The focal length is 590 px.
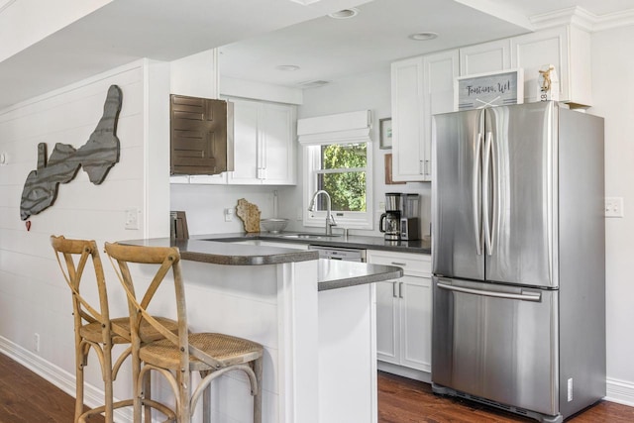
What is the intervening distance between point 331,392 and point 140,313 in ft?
2.75

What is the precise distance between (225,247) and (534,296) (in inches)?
69.7

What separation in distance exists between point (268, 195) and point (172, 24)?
338 cm

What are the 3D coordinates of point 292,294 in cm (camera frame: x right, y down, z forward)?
(-9, 30, 214)

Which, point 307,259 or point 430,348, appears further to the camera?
point 430,348

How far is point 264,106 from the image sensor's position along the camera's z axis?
18.1ft

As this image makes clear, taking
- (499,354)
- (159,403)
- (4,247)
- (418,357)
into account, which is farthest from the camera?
(4,247)

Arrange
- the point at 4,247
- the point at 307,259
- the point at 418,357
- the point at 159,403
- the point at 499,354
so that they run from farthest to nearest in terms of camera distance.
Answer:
the point at 4,247 → the point at 418,357 → the point at 499,354 → the point at 159,403 → the point at 307,259

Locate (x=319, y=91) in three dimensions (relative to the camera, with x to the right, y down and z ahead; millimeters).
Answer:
(23, -1125, 5539)

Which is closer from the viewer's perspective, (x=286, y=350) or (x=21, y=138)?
(x=286, y=350)

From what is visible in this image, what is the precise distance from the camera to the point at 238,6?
94.2 inches

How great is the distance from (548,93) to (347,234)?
7.44 ft

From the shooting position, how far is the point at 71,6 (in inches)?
104

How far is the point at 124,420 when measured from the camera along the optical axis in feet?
10.8

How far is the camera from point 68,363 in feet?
12.6

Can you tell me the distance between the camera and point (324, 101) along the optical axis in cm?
549

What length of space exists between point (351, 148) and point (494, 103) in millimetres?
1866

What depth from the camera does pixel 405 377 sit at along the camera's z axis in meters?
4.14

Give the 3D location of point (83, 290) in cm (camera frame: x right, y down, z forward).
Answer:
(-145, 49, 366)

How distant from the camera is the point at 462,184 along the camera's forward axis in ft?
11.5

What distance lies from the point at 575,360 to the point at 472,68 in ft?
6.38

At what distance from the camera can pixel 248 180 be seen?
538cm

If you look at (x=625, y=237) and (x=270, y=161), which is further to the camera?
(x=270, y=161)
